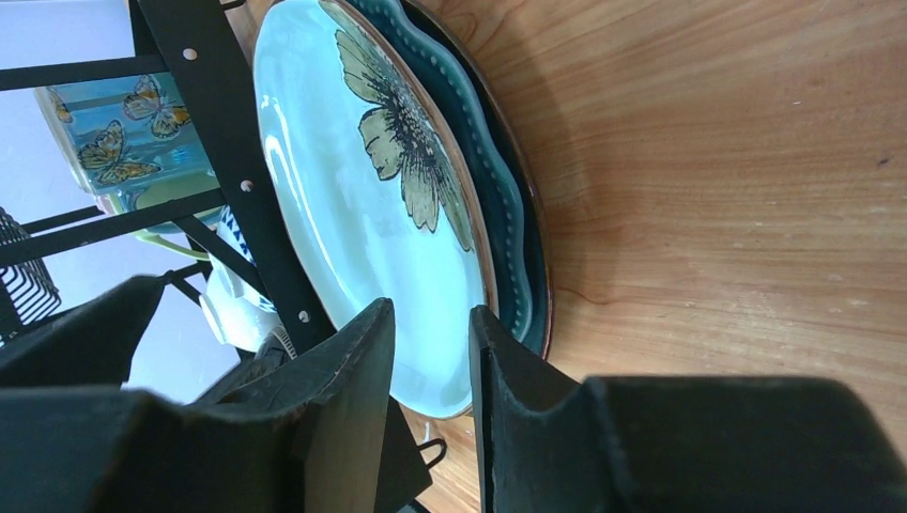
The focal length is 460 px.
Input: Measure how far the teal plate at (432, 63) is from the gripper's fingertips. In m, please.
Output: About 0.078 m from the teal plate at (432, 63).
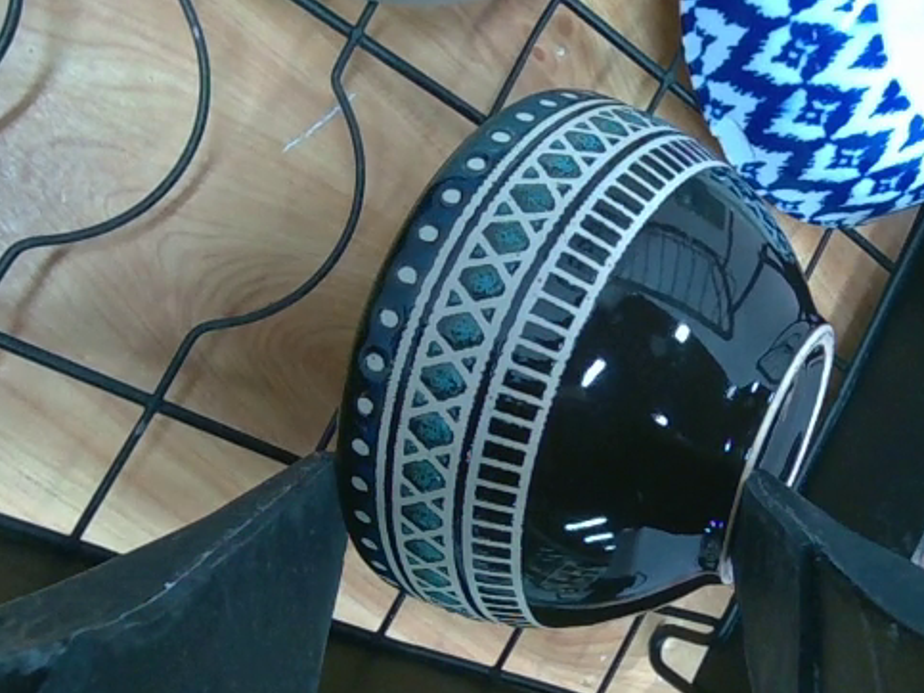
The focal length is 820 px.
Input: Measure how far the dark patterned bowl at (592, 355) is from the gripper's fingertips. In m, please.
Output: About 0.035 m from the dark patterned bowl at (592, 355).
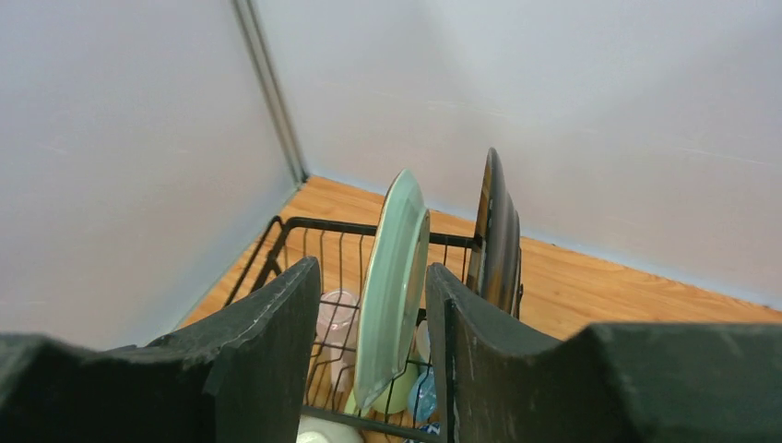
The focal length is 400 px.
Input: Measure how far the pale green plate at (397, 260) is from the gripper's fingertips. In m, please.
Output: About 0.125 m from the pale green plate at (397, 260).
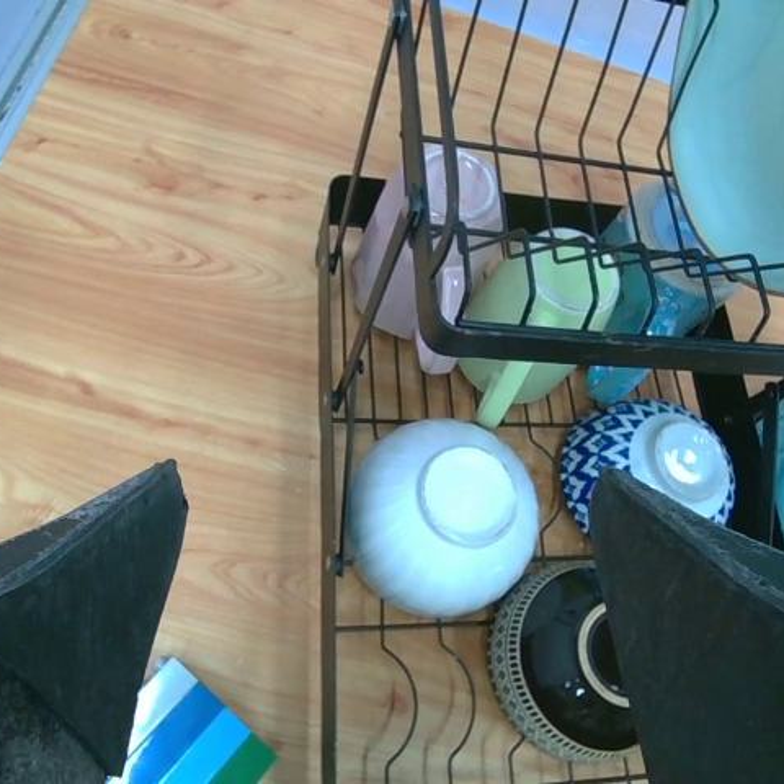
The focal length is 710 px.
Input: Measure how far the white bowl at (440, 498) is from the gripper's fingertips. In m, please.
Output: About 0.225 m from the white bowl at (440, 498).
